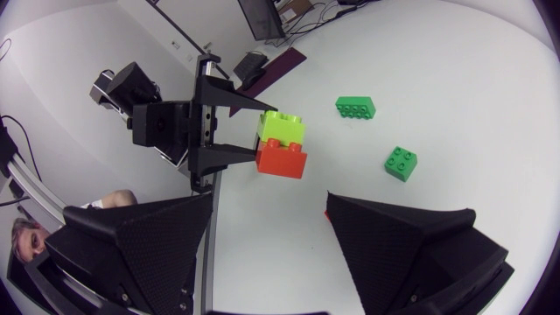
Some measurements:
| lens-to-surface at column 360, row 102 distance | 28.4 cm |
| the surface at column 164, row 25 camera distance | 209.5 cm |
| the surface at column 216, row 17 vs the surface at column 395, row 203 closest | the surface at column 395, row 203 |
